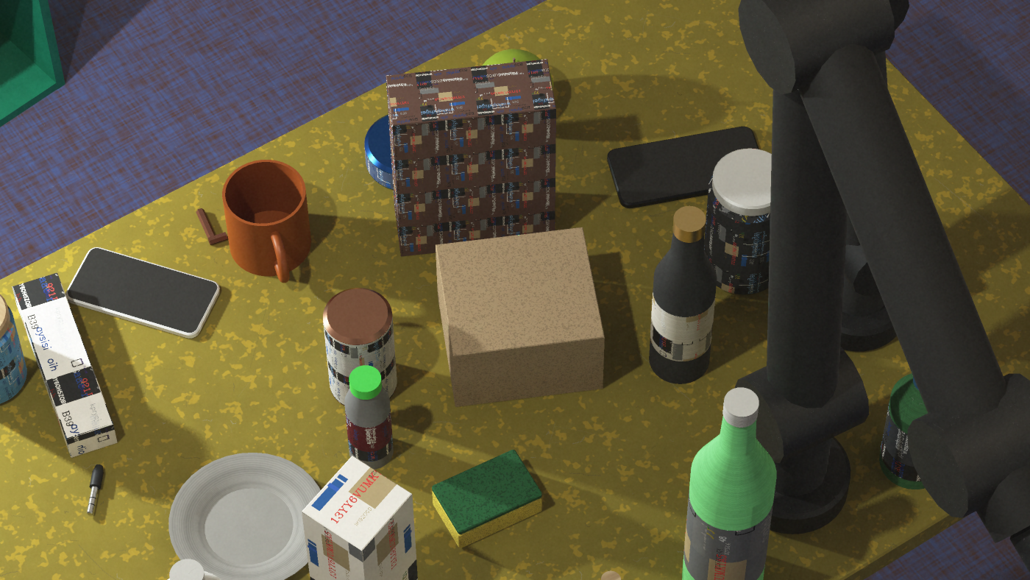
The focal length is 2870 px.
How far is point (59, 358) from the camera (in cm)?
279.9
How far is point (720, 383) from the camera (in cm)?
282.0
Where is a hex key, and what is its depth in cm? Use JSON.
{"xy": [209, 228], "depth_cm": 292.4}
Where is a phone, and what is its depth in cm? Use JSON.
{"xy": [143, 292], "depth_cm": 287.7}
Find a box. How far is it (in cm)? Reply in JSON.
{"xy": [519, 316], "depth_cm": 275.8}
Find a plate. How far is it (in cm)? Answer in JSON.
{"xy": [243, 517], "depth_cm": 272.9}
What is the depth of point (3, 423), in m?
2.797
